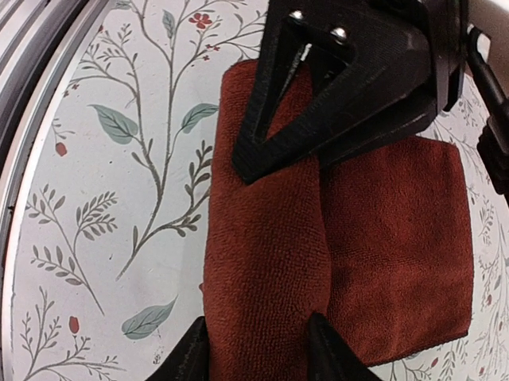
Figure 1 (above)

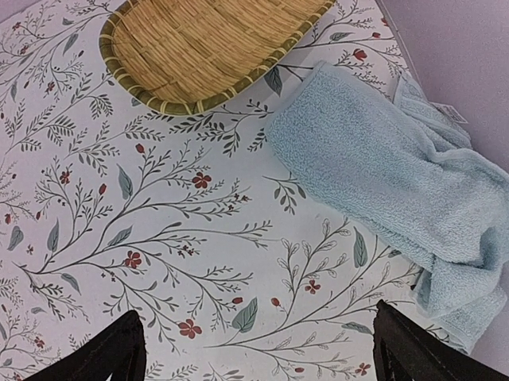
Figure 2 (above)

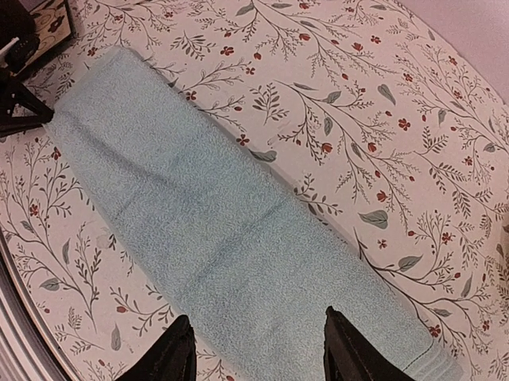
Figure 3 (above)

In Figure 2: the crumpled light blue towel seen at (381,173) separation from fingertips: 16.9 centimeters.
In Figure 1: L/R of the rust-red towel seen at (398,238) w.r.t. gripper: Right.
